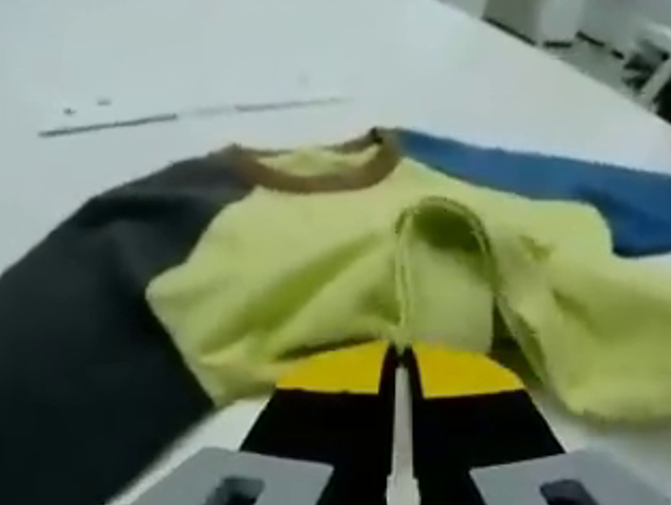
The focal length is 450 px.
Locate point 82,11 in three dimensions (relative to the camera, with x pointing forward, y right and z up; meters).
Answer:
(0.559, -0.415, 0.344)

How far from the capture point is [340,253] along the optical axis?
8.69 inches

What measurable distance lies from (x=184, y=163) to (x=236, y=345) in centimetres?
15.4

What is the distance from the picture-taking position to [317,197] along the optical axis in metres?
0.294

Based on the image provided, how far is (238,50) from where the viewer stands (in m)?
0.485

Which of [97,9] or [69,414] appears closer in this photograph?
[69,414]

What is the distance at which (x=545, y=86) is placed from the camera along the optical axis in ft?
1.731

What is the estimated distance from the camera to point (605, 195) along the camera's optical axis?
0.330 m

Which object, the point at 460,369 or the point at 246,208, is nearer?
the point at 460,369

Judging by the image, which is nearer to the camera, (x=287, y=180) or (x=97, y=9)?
(x=287, y=180)

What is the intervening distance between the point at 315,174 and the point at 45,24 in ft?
1.777

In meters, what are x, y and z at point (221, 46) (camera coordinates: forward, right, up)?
(0.490, -0.143, 0.238)

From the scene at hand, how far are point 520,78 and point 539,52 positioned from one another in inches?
6.81

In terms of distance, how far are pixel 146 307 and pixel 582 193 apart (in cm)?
32.3

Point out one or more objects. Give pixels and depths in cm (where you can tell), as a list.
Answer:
- thin strip [139, 118]: 34.9 cm
- dark grey sleeve [16, 377]
- brown collar [315, 163]: 31.9 cm
- garment [422, 292]: 20.5 cm

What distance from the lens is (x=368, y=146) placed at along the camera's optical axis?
35.1 centimetres

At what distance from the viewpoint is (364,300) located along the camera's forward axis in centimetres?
20.6

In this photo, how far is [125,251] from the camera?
23.0cm
